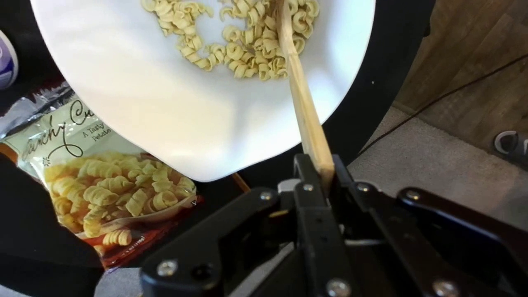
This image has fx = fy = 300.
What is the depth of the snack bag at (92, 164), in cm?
46.2
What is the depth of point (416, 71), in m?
1.17
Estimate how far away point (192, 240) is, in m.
0.10
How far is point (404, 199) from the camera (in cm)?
12.0
